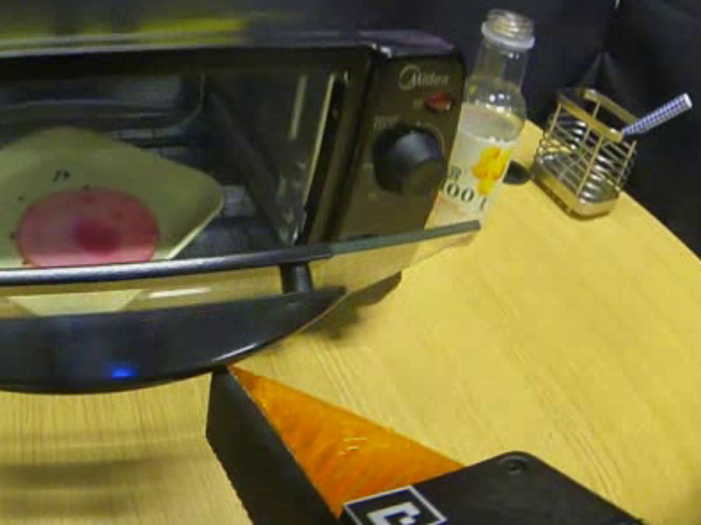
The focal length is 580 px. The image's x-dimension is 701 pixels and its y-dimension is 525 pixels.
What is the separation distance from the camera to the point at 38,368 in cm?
11.7

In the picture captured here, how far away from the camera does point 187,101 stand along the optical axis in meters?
0.378

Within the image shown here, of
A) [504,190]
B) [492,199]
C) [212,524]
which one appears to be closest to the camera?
[212,524]

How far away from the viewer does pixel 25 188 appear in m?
0.262

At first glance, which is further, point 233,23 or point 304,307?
point 233,23

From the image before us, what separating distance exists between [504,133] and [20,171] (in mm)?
305

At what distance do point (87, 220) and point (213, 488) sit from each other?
16.4cm

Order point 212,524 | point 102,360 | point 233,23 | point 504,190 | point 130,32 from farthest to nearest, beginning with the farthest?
point 504,190 > point 212,524 > point 233,23 > point 130,32 > point 102,360

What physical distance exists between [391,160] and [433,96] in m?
0.035

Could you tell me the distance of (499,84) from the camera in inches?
13.88

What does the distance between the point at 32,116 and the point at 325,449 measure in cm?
34.2

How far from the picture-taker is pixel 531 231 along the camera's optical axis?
46.2 cm

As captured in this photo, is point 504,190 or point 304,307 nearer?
point 304,307

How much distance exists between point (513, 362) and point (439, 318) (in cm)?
6.1

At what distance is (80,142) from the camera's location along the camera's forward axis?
300 mm

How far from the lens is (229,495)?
239mm

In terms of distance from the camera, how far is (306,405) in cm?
14.1

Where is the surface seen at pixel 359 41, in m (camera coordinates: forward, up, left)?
(0.208, 0.094, -0.009)

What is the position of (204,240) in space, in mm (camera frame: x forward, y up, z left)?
(276, 13, 73)

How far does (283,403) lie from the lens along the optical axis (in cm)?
14.0

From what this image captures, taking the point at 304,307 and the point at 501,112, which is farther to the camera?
the point at 501,112

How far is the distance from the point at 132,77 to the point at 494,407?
0.908 ft

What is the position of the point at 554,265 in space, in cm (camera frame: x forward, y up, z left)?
(43.5, -1.1, -16.7)
